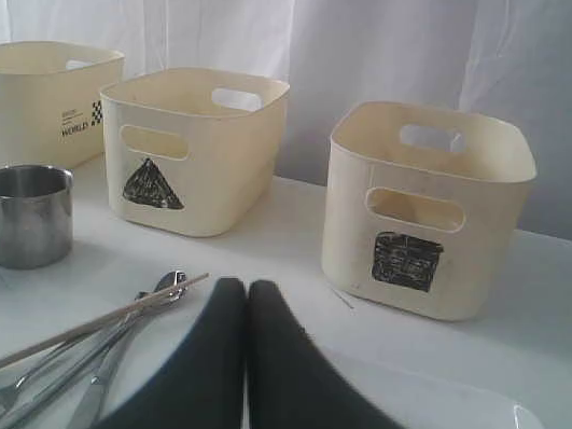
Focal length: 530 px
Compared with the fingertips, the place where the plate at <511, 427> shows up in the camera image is lower.
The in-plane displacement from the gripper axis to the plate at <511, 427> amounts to 18.7 cm to the right and 22.3 cm down.
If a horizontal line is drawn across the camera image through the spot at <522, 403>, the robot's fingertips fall above it.
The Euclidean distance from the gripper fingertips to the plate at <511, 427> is 34.4 cm.
